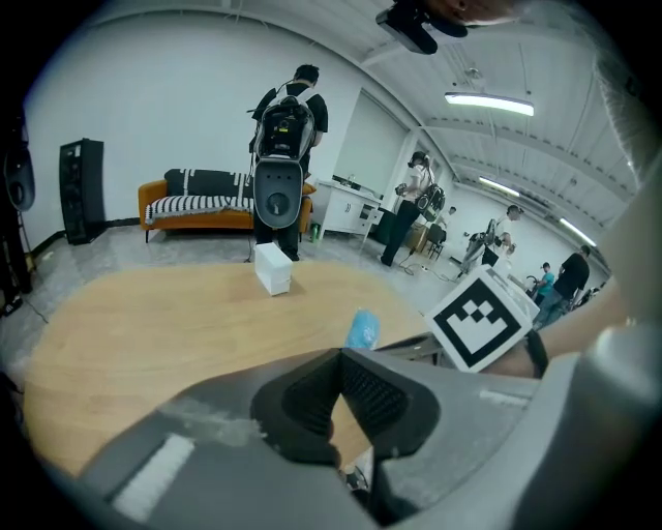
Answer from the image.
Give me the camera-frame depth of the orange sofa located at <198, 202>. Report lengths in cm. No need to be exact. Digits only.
106
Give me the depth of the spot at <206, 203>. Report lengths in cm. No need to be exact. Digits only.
110
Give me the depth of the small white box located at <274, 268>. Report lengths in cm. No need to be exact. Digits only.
31
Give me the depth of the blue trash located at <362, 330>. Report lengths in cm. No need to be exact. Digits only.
24
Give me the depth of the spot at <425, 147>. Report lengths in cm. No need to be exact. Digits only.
284
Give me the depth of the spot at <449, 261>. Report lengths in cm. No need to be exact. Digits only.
395
